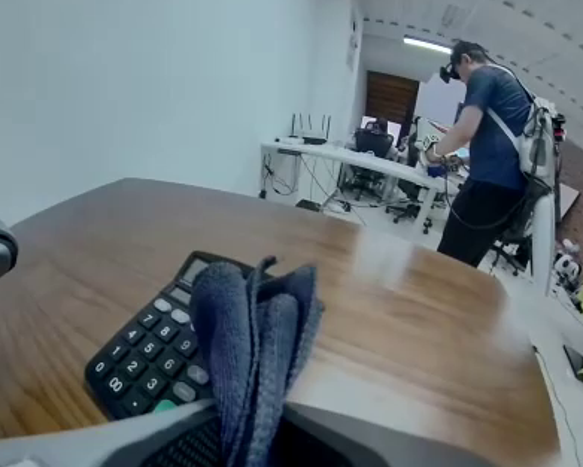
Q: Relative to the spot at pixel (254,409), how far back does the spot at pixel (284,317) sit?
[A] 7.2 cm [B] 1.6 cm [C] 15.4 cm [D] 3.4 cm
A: [D]
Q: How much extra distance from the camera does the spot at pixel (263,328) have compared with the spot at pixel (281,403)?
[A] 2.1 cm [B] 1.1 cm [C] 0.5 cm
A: [A]
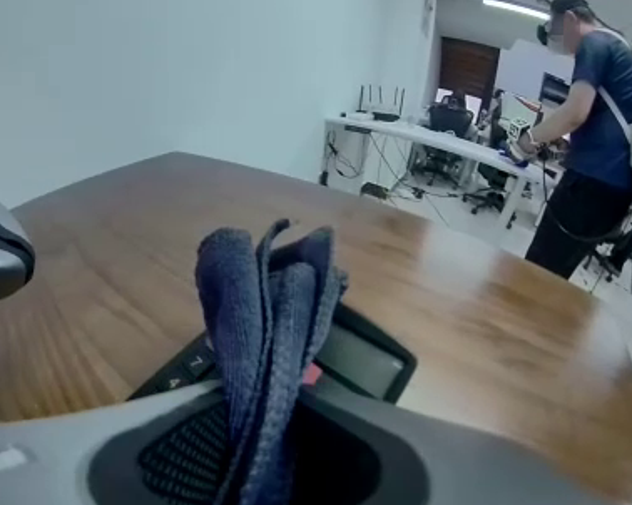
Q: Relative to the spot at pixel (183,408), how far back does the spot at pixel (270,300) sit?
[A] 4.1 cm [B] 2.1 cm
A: [A]
